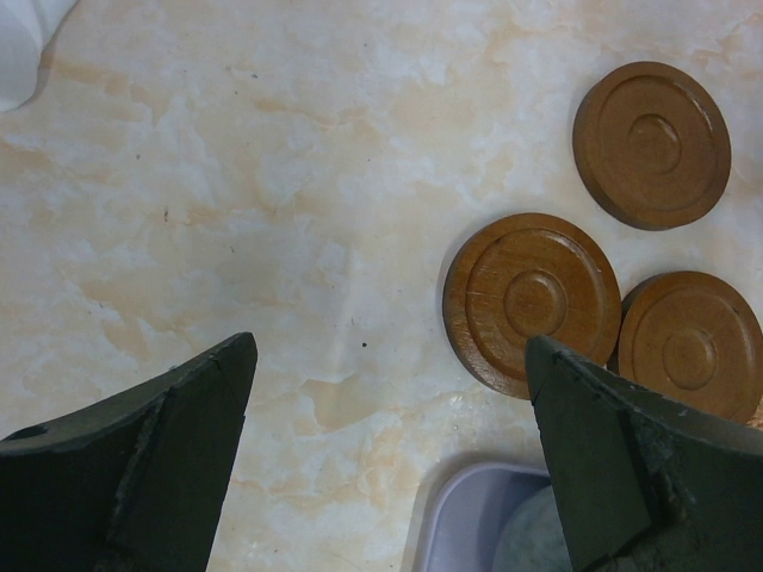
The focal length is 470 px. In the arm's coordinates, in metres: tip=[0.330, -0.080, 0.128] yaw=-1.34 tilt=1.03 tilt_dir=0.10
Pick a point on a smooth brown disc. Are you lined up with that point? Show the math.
Smooth brown disc: at (650, 134)
Going straight down, the gripper lands at: (351, 350)
Gap right in the picture ~ 0.192 m
Gap up in the picture ~ 0.139 m
Picture right, in the arm's axes = (cos(yaw), sin(yaw)) = (cos(-1.34), sin(-1.34)) = (0.229, -0.973)
Picture up, in the arm's axes = (-sin(yaw), cos(yaw)) = (0.973, 0.229)
Move = gap right * picture right + gap up * picture up = 0.192 * (0.229, -0.973) + 0.139 * (0.973, 0.229) = (0.179, -0.155) m
Target = tip + move = (0.330, -0.080) + (0.179, -0.155) = (0.509, -0.235) m
Length of the move = sqrt(0.179**2 + (-0.155)**2) = 0.237 m
Lined up (within 0.02 m)? 0.237 >= 0.02, so no
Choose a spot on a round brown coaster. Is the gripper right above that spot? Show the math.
Round brown coaster: at (689, 344)
Going straight down, the gripper lands at: (351, 350)
Gap right in the picture ~ 0.215 m
Gap up in the picture ~ 0.003 m
Picture right, in the arm's axes = (cos(yaw), sin(yaw)) = (cos(-1.34), sin(-1.34)) = (0.229, -0.973)
Picture up, in the arm's axes = (-sin(yaw), cos(yaw)) = (0.973, 0.229)
Move = gap right * picture right + gap up * picture up = 0.215 * (0.229, -0.973) + 0.003 * (0.973, 0.229) = (0.052, -0.209) m
Target = tip + move = (0.330, -0.080) + (0.052, -0.209) = (0.382, -0.289) m
Length of the move = sqrt(0.052**2 + (-0.209)**2) = 0.215 m
Lined up (within 0.02 m)? 0.215 >= 0.02, so no
